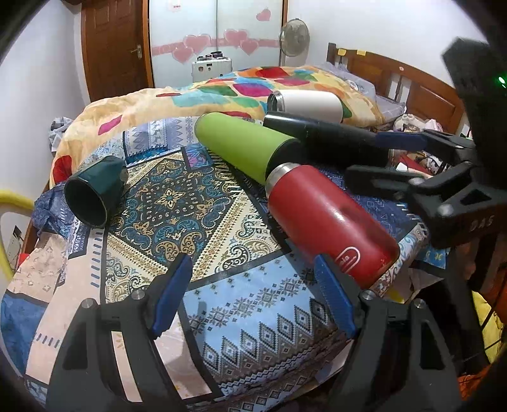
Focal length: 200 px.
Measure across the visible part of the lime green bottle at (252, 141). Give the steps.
Actual span ≈ 6.2 cm
Endpoints: (241, 172), (259, 124)
Span in the image = √((259 - 241)² + (172 - 124)²) = 51 px
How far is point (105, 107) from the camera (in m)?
0.514
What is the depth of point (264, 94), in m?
0.692
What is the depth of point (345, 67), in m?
1.179
